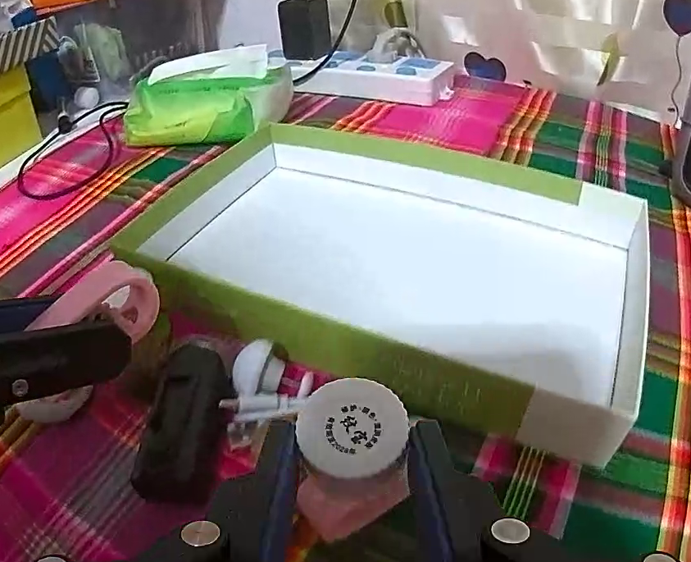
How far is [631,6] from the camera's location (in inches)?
14.13

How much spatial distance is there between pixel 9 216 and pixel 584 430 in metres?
0.425

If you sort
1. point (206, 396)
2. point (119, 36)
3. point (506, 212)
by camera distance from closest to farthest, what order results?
point (206, 396), point (506, 212), point (119, 36)

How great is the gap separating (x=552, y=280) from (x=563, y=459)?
0.104 metres

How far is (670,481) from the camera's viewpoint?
155mm

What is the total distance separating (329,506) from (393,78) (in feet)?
1.295

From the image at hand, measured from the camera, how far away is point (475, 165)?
276 mm

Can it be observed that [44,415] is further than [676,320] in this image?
No

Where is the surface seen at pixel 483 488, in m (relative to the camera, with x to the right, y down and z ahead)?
(0.027, 0.040, 0.090)

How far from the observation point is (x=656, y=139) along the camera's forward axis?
15.51 inches

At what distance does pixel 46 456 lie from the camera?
180 millimetres

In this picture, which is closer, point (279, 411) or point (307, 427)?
point (307, 427)

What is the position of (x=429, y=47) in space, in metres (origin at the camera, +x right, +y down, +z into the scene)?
(0.092, -0.260, 0.513)

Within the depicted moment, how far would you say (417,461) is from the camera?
103 millimetres

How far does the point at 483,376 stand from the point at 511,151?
25.5 centimetres

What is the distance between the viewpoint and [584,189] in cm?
25.1

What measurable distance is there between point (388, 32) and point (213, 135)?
0.741ft

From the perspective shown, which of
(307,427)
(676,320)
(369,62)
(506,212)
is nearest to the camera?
(307,427)

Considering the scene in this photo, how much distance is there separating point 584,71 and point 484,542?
503 millimetres

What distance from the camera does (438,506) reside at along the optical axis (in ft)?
0.283

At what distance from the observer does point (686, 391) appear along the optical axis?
0.185 metres

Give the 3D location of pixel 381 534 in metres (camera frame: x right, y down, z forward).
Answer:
(0.012, 0.085, 0.154)
